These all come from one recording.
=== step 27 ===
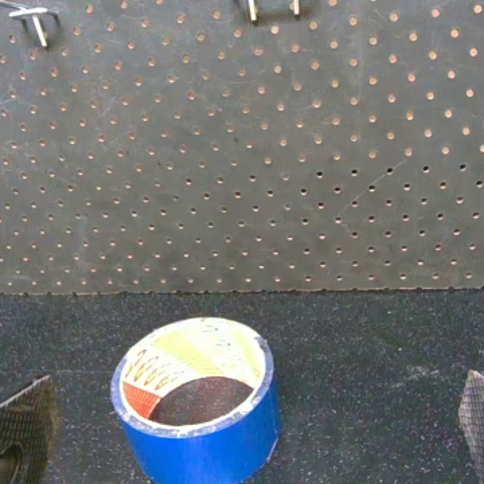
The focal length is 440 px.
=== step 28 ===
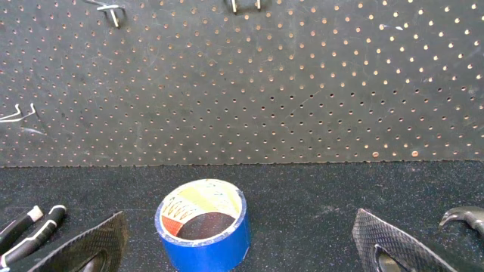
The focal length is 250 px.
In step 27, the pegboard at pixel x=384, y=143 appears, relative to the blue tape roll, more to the right.
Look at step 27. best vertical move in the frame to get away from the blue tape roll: up
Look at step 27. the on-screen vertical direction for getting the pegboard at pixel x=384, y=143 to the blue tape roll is down
